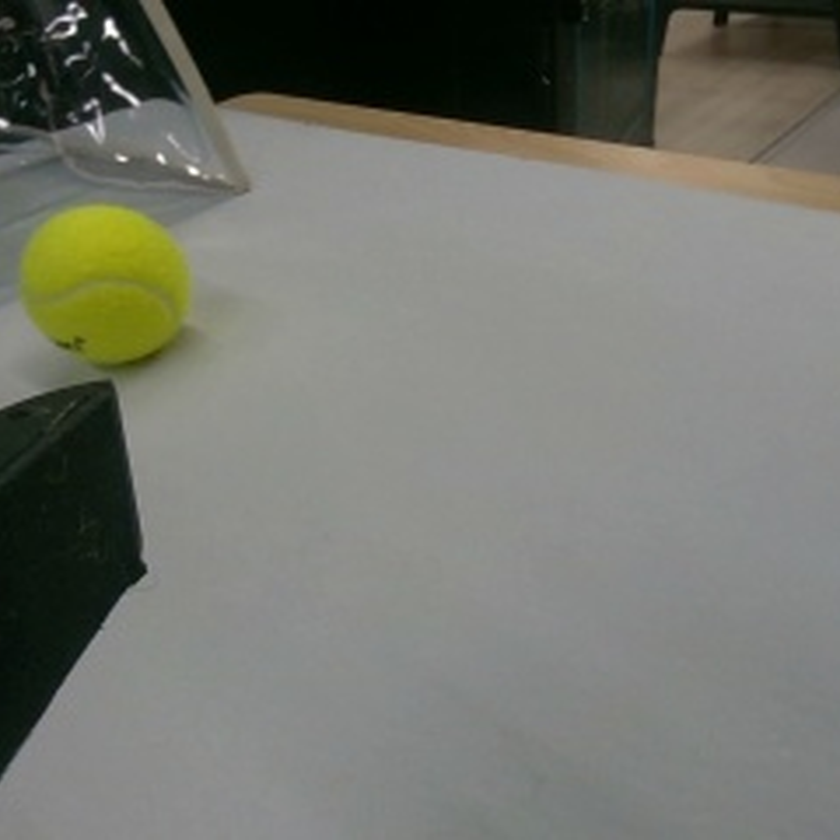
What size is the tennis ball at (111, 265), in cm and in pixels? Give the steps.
Physical size ~ 6.0 cm
Opposite edges: (71, 347), (137, 216)
Size in pixels = sqrt((137 - 71)**2 + (347 - 216)**2) = 147 px
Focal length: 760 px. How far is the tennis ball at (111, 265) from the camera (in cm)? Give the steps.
Distance = focal length * physical size / size in pixels = 760 * 6.0 / 147 = 31.0 cm
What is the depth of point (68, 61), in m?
0.46
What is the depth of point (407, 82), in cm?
153.4
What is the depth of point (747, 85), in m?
2.77
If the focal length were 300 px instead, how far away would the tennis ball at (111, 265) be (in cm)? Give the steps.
Distance = focal length * physical size / size in pixels = 300 * 6.0 / 147 = 12.2 cm
